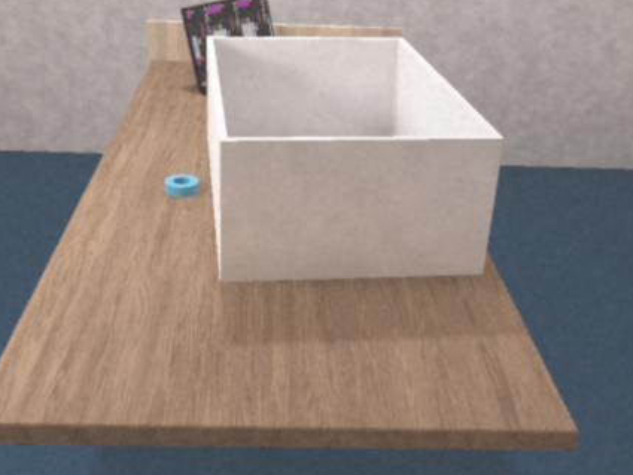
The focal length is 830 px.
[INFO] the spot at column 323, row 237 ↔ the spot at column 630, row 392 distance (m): 1.8
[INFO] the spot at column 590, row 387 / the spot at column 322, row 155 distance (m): 1.8
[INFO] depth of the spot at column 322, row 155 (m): 1.2
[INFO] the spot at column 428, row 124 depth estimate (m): 1.5
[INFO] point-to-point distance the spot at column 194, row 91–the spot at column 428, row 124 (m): 0.8
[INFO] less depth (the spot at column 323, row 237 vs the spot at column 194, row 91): spot at column 323, row 237
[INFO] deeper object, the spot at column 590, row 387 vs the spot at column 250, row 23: spot at column 590, row 387
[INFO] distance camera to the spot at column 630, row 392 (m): 2.6
